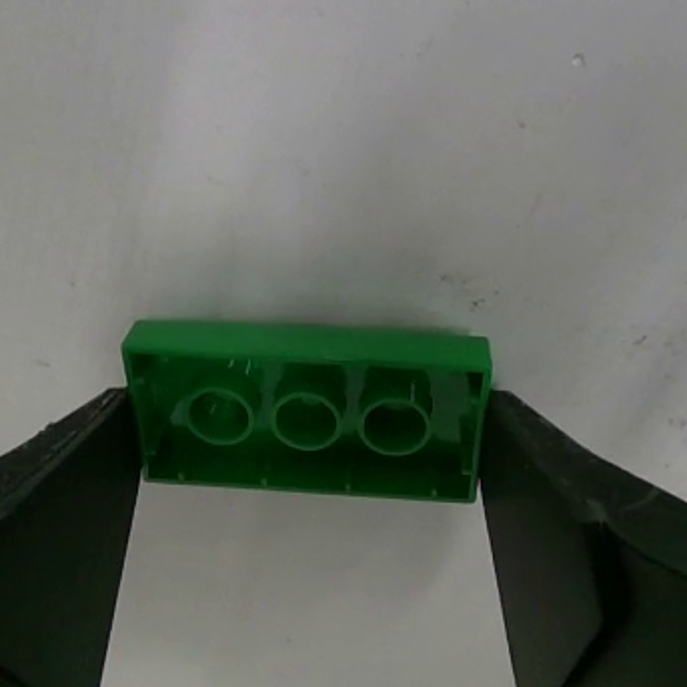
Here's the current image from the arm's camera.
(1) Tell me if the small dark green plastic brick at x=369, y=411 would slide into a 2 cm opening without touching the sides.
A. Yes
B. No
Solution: B
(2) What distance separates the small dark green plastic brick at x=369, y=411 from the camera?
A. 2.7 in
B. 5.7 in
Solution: B
